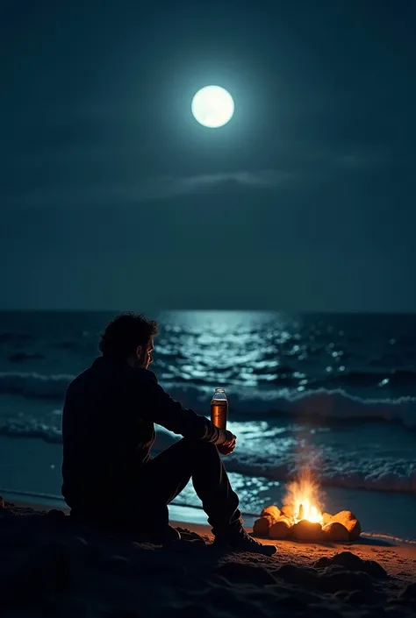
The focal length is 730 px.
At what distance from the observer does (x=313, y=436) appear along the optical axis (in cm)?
1279

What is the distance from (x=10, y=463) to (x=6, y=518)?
16.8ft

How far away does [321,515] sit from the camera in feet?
20.2

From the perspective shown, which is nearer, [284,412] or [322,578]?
[322,578]

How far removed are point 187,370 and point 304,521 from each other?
1165 inches

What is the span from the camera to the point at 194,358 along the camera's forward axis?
4294cm

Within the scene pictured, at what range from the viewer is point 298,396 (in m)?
18.0

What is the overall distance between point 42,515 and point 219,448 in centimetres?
128

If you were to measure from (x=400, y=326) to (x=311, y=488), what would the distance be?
73.3 meters

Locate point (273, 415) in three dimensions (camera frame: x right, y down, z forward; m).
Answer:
(1.46, 2.37, 16.27)

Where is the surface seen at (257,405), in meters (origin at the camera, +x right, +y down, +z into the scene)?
(1.18, 2.30, 17.39)

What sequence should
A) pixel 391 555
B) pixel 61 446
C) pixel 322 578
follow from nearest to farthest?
pixel 322 578 → pixel 391 555 → pixel 61 446

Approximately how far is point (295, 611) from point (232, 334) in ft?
243

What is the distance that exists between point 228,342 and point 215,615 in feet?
192

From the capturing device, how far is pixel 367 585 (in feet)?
12.6

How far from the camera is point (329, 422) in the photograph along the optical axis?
49.5ft

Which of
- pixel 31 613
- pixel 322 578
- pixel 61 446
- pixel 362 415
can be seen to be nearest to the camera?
pixel 31 613

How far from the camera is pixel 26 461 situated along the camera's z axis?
9477 mm

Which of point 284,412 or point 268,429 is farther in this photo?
point 284,412

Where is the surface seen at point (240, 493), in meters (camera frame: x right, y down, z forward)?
(0.35, 2.01, 7.95)

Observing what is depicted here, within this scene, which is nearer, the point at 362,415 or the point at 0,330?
the point at 362,415

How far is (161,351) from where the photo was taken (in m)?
47.6

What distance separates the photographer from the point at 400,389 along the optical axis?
27953mm
